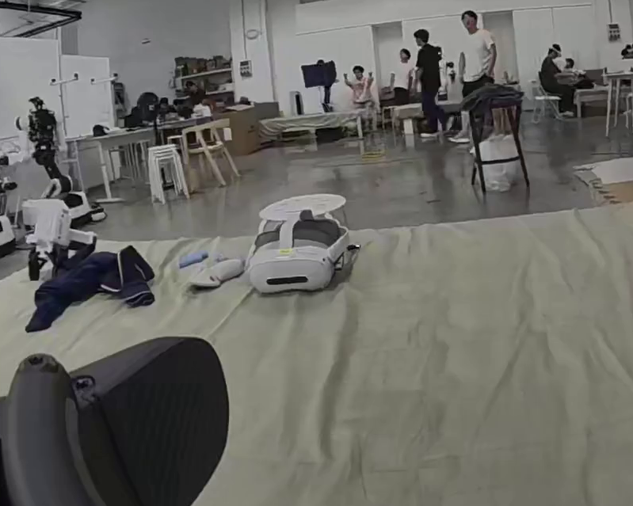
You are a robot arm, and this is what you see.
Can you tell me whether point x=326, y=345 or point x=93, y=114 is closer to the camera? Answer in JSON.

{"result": "point x=326, y=345"}

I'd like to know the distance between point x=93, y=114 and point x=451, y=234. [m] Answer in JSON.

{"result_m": 5.48}

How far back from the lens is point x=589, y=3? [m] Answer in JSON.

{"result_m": 5.29}

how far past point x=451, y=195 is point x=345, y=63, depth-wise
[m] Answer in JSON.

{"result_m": 3.69}

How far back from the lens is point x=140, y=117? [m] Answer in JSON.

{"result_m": 5.24}

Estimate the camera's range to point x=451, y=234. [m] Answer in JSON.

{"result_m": 0.99}

